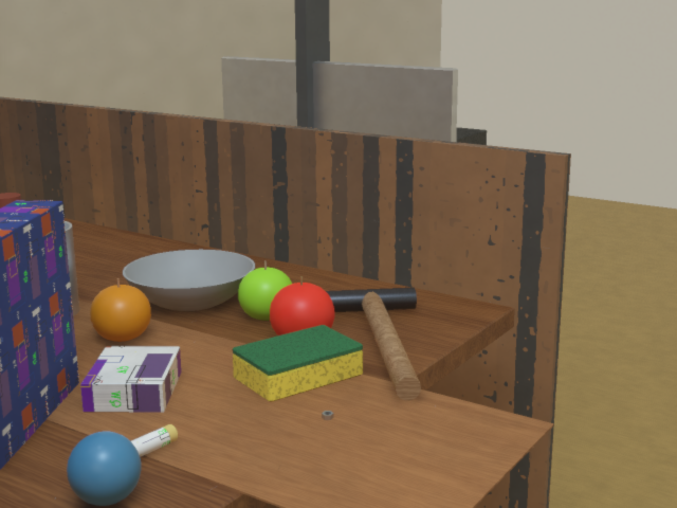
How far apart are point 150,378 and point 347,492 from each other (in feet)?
0.805

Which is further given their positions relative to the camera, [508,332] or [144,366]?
[508,332]

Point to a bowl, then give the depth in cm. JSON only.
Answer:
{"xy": [188, 275], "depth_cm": 125.5}

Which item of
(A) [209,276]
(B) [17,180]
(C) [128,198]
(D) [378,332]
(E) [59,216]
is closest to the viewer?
(E) [59,216]

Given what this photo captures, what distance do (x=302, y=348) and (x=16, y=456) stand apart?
0.290m

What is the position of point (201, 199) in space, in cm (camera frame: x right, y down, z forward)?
(-23.2, -9.2, 159.3)

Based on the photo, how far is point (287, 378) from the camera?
914mm

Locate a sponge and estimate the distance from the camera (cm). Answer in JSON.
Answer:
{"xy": [297, 362], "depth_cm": 91.9}

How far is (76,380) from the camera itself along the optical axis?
0.949 metres

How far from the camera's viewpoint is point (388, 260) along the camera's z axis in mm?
1405

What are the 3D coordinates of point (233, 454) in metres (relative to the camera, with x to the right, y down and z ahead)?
(-0.091, 0.173, 0.812)

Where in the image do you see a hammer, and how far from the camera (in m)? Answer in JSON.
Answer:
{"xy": [384, 329], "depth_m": 1.026}

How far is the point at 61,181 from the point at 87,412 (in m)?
0.984

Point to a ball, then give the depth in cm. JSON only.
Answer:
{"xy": [104, 468], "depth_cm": 71.1}

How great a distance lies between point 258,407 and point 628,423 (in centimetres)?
201.9

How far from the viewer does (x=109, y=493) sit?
71.5 centimetres

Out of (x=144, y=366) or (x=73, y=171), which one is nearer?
(x=144, y=366)

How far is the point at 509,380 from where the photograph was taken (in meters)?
1.336

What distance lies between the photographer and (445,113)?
251.9 cm

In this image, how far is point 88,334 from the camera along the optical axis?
3.567ft

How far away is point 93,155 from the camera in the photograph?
1720mm
